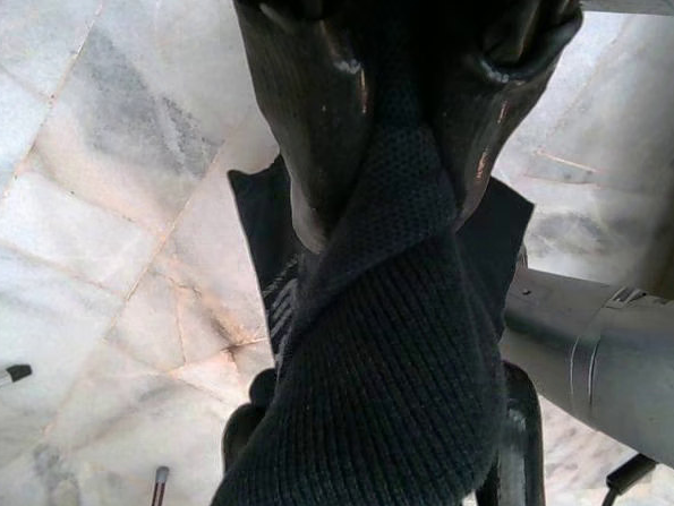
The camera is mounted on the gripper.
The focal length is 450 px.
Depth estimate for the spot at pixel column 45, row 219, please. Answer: It's 77.0 cm away.
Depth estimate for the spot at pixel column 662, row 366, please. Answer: It's 23.0 cm away.
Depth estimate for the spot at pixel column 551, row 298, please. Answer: It's 31.6 cm away.
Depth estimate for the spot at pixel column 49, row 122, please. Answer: It's 71.6 cm away.
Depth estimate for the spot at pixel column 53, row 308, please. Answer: It's 82.9 cm away.
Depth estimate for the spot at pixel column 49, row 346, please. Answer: It's 85.7 cm away.
